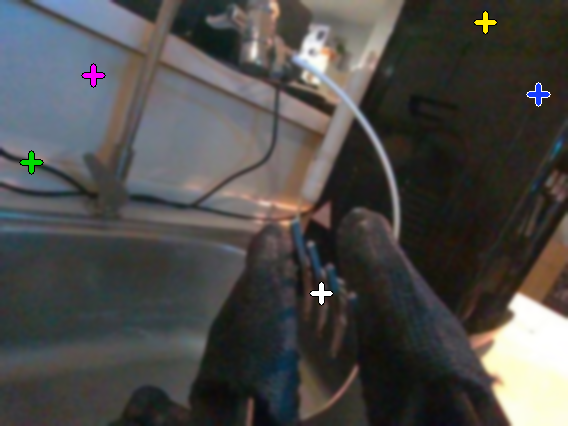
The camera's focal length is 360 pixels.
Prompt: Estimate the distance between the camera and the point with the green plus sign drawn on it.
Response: 38.2 centimeters.

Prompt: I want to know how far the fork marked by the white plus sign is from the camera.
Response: 8.2 centimeters.

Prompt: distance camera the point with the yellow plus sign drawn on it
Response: 40.9 centimeters.

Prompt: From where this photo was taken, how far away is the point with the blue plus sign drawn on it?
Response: 36.8 centimeters.

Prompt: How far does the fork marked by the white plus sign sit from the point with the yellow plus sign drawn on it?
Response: 46.1 centimeters.

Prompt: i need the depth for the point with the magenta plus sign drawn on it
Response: 41.2 centimeters.

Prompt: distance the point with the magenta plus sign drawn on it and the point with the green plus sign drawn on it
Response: 12.0 centimeters.

